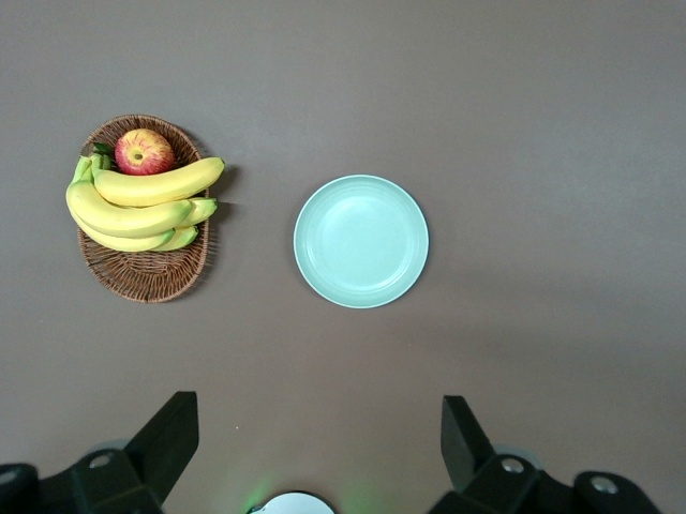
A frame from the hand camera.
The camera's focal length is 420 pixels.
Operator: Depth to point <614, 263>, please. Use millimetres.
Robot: The distance between the lens and point <614, 263> is 619 mm.
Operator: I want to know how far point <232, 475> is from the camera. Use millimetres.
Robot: Looking through the camera, point <232, 475> is about 717 mm away.
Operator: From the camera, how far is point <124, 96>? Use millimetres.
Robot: Relative to the camera, point <124, 96> sits at a depth of 626 mm.
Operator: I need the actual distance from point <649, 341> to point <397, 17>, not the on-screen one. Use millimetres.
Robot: Between point <649, 341> and point <397, 17>, the distance is 614 mm.
